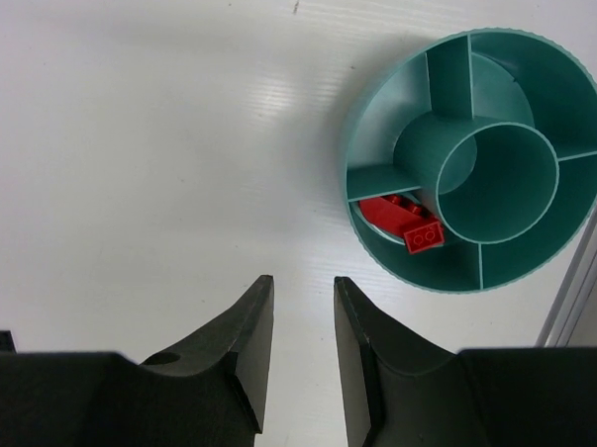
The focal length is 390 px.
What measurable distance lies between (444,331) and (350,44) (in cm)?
25.9

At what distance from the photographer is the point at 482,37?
0.20 meters

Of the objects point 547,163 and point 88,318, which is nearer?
point 547,163

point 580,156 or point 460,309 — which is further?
point 460,309

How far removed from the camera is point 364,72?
283 mm

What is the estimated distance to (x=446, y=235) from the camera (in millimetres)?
277

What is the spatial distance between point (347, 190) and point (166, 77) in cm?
16.1

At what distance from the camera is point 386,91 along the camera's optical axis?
0.26 metres

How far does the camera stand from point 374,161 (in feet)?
0.92

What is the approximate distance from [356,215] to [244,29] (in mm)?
153

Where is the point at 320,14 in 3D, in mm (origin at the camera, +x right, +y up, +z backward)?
(15, 146, -271)

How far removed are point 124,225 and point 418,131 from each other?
9.44 inches

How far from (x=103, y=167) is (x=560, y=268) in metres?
0.39

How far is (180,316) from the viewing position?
35.0cm

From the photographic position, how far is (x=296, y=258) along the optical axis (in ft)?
1.08

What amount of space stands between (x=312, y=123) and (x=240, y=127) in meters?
0.06

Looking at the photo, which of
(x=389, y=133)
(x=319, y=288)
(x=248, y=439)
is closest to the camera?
(x=248, y=439)

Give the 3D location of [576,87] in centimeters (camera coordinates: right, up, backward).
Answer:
(15.1, 7.4, -20.6)

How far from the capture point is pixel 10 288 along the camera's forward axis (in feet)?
1.12

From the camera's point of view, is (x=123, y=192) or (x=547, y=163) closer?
(x=547, y=163)

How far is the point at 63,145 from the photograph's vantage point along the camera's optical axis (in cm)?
30.2

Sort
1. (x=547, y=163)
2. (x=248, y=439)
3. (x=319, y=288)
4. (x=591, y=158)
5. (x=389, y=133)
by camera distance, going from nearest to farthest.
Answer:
(x=248, y=439) < (x=547, y=163) < (x=591, y=158) < (x=389, y=133) < (x=319, y=288)

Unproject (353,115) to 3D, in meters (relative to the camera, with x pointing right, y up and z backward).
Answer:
(0.033, 0.064, -0.228)
